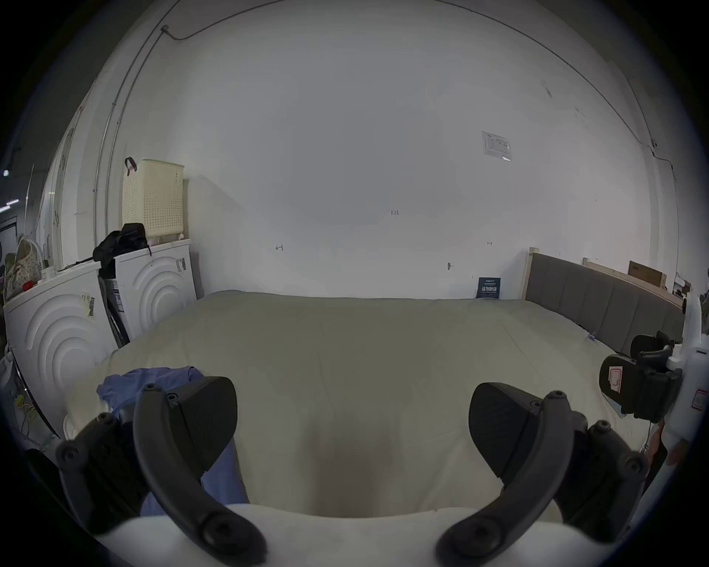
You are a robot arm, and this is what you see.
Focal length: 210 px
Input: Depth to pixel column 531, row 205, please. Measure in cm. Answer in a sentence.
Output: Seen from the camera, pixel column 531, row 205 lies at a depth of 100.0 cm.
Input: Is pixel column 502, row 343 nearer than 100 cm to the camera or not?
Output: Yes
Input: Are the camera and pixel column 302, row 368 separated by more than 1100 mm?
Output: No
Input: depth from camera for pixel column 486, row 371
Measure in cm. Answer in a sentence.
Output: The distance between the lens and pixel column 486, row 371 is 49.1 cm.
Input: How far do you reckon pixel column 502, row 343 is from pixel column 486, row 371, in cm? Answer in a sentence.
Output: Measured in 3D, the distance from pixel column 502, row 343 to pixel column 486, row 371 is 20.3 cm.
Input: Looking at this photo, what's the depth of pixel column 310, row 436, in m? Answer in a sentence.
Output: Pixel column 310, row 436 appears at a camera distance of 0.327 m.
